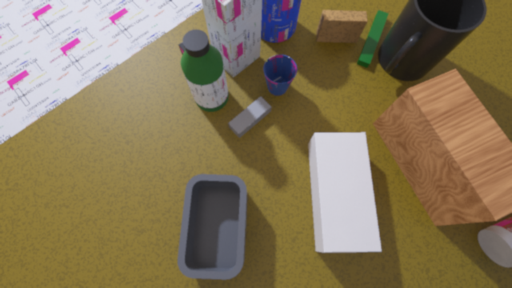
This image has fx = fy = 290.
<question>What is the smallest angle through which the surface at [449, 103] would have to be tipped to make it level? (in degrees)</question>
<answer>about 0 degrees</answer>
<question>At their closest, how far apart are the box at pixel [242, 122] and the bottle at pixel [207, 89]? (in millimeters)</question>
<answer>about 32 mm</answer>
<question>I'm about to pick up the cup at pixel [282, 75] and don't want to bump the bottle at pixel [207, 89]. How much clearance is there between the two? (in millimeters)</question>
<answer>about 57 mm</answer>
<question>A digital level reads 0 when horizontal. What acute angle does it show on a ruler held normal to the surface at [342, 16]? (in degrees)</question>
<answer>about 88 degrees</answer>
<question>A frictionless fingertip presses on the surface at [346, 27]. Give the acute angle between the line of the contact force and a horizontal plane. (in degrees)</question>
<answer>about 0 degrees</answer>
